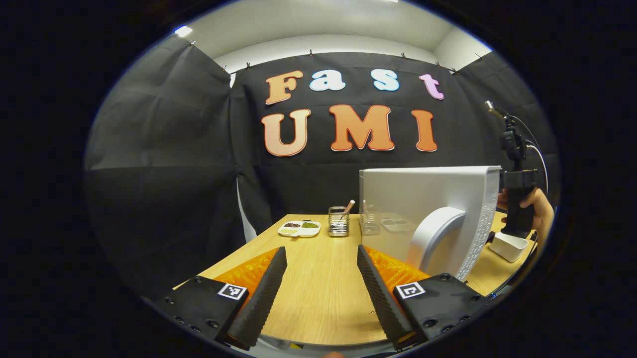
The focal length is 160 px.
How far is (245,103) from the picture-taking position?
96.1cm

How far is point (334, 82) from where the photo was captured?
86.4 centimetres

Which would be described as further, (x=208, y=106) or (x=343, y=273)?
(x=208, y=106)

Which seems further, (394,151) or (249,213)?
(249,213)

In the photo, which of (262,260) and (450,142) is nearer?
(262,260)

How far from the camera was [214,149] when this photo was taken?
78.3 cm

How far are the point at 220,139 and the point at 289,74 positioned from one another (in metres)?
0.727

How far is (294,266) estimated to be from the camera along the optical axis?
0.346 metres

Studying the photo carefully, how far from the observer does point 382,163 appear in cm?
86.0

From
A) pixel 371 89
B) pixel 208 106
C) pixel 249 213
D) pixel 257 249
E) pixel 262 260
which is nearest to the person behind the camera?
pixel 262 260

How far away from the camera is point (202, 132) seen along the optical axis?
686mm

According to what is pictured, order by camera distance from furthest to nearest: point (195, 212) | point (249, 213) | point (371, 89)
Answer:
point (249, 213)
point (371, 89)
point (195, 212)

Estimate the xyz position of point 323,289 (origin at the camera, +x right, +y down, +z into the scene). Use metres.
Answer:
(0.012, 0.242, 0.249)

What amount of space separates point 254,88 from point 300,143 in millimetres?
656

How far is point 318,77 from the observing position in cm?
87.9

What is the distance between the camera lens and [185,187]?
0.559 m

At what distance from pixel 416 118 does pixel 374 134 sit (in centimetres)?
33.2

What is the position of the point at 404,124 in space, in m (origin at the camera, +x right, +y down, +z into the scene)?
(0.531, -0.401, 0.810)

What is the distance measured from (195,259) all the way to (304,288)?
2.228ft

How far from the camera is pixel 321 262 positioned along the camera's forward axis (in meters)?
0.368

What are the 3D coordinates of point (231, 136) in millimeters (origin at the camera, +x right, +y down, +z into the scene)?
(-595, -354, 937)

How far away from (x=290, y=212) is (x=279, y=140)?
52.0 cm

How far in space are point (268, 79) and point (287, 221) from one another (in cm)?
113.1
